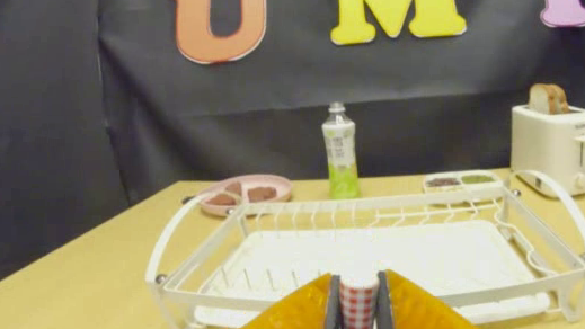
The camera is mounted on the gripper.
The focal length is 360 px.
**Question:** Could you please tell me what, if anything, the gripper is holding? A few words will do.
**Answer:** A red and white checked item

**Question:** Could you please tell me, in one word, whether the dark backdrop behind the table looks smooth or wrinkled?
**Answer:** Wrinkled

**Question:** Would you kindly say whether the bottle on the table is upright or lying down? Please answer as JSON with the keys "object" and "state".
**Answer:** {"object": "bottle", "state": "upright"}

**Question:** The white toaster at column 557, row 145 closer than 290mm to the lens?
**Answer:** No

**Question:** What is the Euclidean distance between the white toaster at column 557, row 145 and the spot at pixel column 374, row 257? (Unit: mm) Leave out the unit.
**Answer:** 388

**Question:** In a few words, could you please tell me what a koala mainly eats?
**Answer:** Mostly eucalyptus leaves

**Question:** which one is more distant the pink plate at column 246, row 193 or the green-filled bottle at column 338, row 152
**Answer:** pink plate

